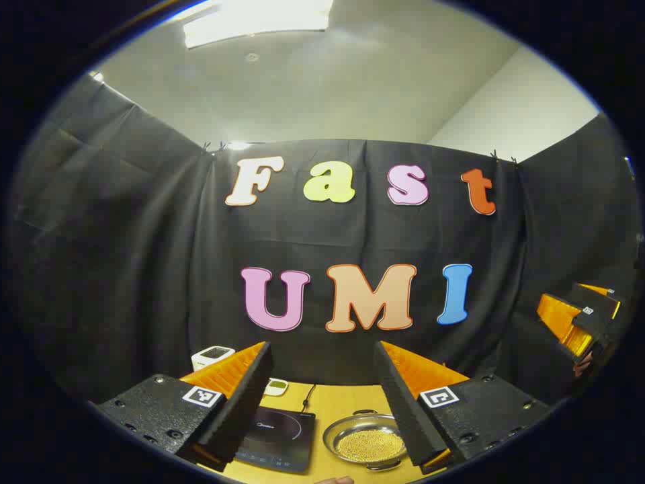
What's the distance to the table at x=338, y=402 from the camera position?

Estimated at 0.593 m.

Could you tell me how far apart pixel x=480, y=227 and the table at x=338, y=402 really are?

It comes to 1.016 m.

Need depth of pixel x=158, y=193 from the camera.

It's about 0.773 m away.

